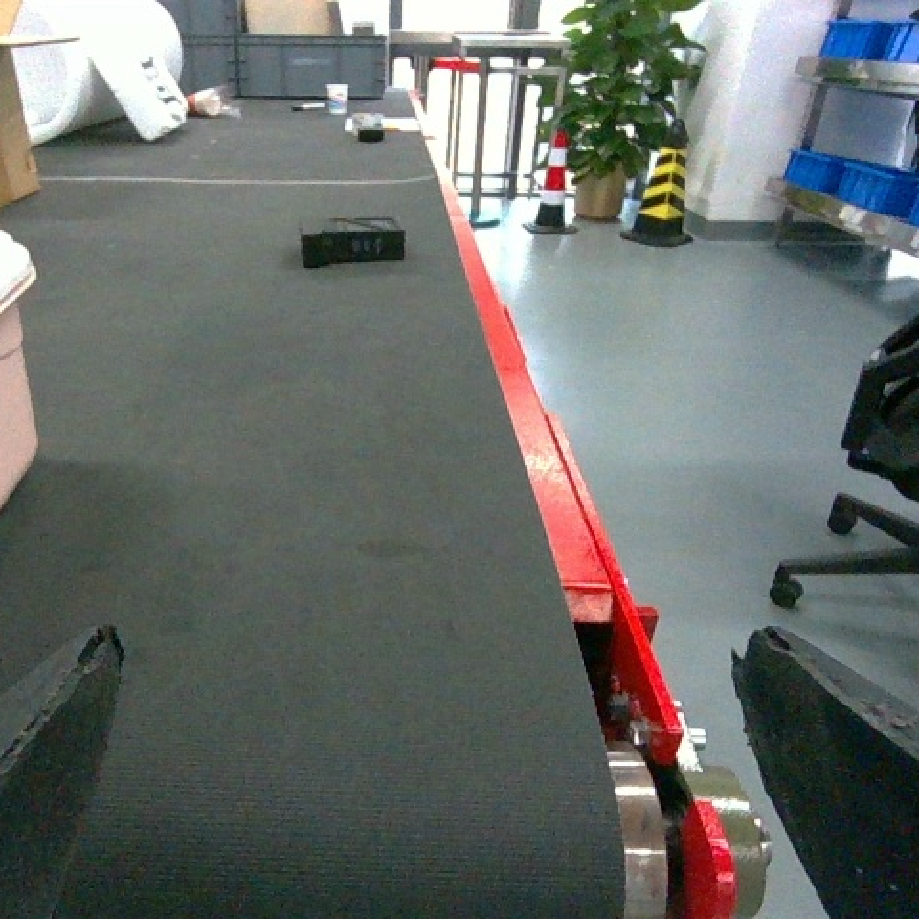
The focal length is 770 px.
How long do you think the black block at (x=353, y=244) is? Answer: 13.5 cm.
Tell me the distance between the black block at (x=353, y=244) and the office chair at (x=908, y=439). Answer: That's roughly 110.5 cm.
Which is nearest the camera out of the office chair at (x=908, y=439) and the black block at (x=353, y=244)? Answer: It's the black block.
